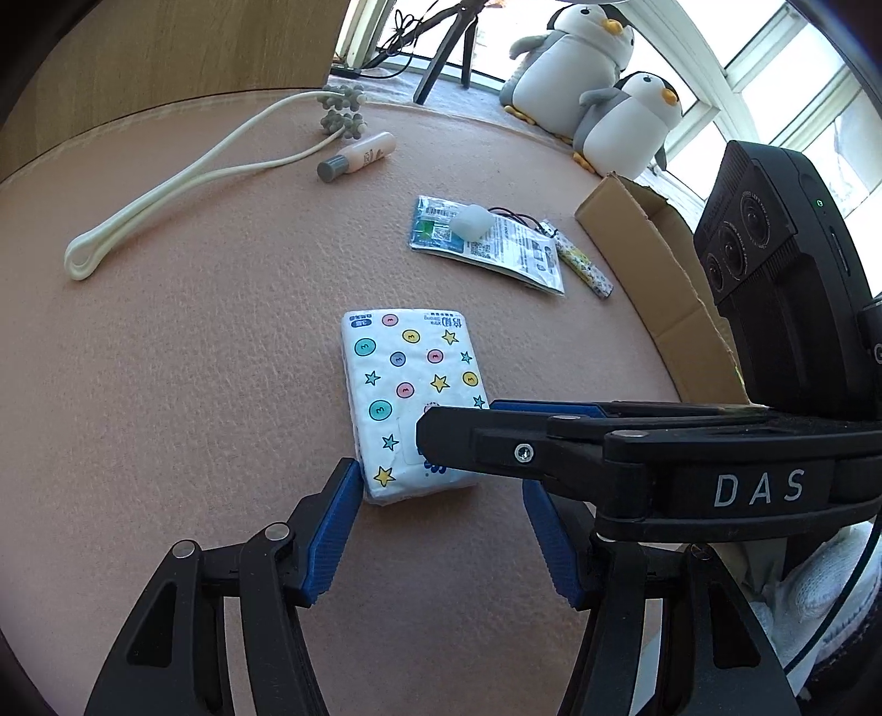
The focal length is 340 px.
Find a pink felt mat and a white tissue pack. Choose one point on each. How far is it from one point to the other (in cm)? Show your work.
Pink felt mat: at (193, 358), depth ≈ 12.0 cm
White tissue pack: at (414, 397), depth ≈ 12.5 cm
Gap in the image plane ≈ 10.0 cm
Depth gap = 12.5 - 12.0 = 0.5 cm
Distance = sqrt(gap in the image plane^2 + depth gap^2) = sqrt(10.0^2 + 0.5^2) = 10.0 cm
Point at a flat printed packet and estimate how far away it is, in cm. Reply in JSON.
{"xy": [496, 243], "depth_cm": 21.0}
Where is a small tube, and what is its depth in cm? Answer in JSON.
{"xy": [361, 156], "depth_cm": 19.5}
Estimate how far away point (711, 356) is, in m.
0.213
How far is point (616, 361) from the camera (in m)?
0.229
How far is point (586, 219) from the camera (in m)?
0.290
